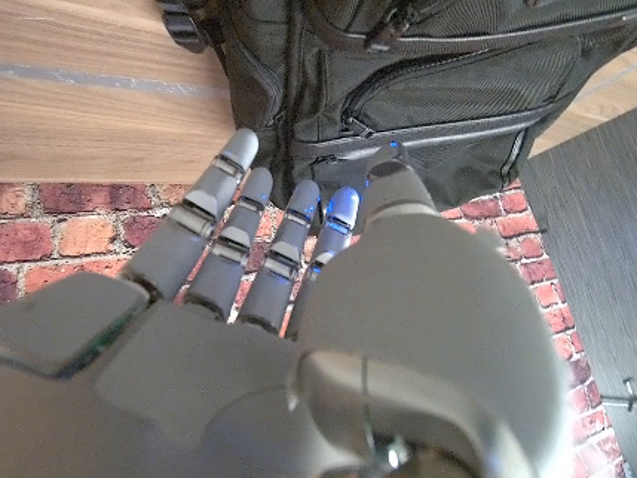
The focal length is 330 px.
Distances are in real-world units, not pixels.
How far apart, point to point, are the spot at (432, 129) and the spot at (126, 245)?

0.515 m

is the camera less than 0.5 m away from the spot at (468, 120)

Yes

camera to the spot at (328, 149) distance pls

0.310 m

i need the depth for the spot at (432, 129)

0.342 m

